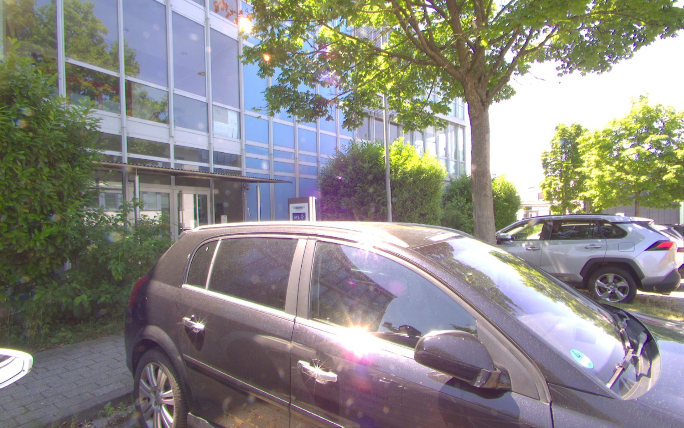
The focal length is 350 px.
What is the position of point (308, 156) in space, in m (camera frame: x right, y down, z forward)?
(-1.34, -2.44, 13.88)

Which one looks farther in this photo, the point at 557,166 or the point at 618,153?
the point at 557,166

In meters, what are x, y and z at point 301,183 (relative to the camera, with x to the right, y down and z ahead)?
(-1.57, -1.40, 13.61)

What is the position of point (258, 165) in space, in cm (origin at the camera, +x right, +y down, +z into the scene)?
(-288, -182, 1207)

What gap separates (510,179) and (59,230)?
18099 mm

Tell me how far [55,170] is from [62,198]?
35cm

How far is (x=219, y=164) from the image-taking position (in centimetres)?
1227

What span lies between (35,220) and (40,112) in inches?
48.7

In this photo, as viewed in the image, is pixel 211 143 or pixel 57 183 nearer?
pixel 57 183

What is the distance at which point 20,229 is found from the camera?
13.0 feet

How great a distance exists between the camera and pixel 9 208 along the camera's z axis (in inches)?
155

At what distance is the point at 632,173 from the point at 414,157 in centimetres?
1538

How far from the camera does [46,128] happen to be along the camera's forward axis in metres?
4.08

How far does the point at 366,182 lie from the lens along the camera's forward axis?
10.8m

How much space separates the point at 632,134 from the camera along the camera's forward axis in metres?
19.7

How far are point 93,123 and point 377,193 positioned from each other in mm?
7494

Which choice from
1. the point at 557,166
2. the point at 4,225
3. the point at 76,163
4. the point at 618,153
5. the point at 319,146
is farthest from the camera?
the point at 557,166

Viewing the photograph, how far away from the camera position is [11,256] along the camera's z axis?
13.8 feet

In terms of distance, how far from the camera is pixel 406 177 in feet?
35.7

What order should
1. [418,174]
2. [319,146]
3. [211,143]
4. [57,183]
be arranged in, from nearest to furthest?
[57,183] < [211,143] < [418,174] < [319,146]

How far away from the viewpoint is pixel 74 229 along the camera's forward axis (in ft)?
14.3

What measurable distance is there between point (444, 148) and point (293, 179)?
42.0 ft

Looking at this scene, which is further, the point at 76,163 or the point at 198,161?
the point at 198,161
